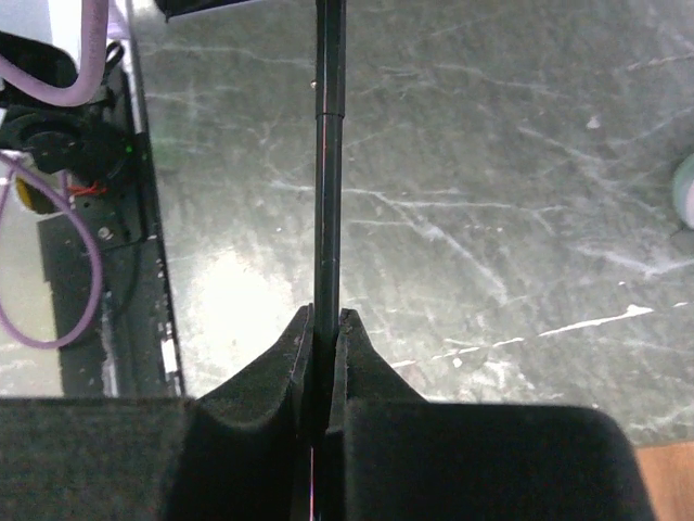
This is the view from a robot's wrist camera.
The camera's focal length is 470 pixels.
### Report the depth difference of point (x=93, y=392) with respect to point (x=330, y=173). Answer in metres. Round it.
0.34m

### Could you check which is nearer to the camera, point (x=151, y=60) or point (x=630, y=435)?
Point (x=630, y=435)

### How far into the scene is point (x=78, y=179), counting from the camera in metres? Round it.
0.47m

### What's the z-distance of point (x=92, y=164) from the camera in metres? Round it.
0.44m

